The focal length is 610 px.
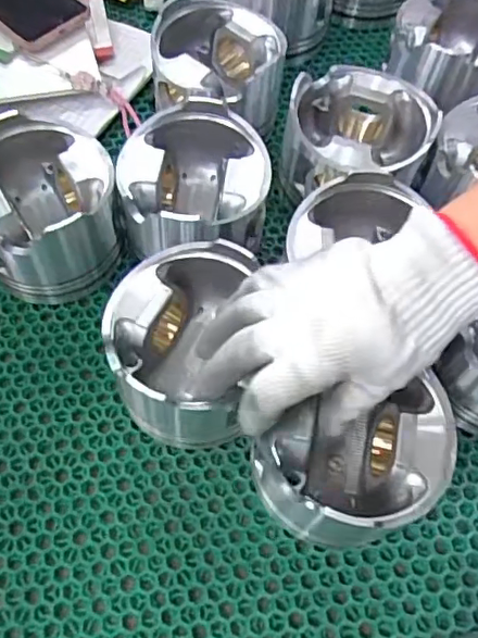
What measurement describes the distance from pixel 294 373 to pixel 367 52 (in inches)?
17.89

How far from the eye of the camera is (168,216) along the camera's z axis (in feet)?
1.31

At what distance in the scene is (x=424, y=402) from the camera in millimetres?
373

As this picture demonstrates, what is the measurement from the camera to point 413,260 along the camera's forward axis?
0.31 m

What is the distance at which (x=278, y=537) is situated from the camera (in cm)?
41.6

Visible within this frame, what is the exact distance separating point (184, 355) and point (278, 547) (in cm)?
14.0

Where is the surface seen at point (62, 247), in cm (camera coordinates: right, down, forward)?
(-12.5, -5.1, 42.6)

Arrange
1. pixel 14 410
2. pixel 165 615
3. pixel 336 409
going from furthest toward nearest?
1. pixel 14 410
2. pixel 165 615
3. pixel 336 409

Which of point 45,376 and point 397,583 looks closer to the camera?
point 397,583

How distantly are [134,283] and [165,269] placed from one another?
23 mm

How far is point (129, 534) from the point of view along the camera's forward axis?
410mm

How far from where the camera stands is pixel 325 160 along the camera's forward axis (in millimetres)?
454

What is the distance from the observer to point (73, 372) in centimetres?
45.4

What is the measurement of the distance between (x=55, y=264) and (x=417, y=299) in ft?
0.85

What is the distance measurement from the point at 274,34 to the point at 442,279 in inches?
12.26

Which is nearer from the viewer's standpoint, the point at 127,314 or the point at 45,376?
the point at 127,314

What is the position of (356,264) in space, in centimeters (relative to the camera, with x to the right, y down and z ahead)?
(6.1, -2.9, 31.8)

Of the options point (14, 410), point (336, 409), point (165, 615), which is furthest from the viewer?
point (14, 410)

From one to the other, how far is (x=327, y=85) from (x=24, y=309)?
303 mm

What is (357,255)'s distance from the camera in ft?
1.05

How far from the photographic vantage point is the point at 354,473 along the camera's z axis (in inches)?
15.78

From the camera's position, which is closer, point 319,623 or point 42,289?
point 319,623

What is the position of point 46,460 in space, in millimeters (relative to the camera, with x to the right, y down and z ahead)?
(-134, 97, 426)
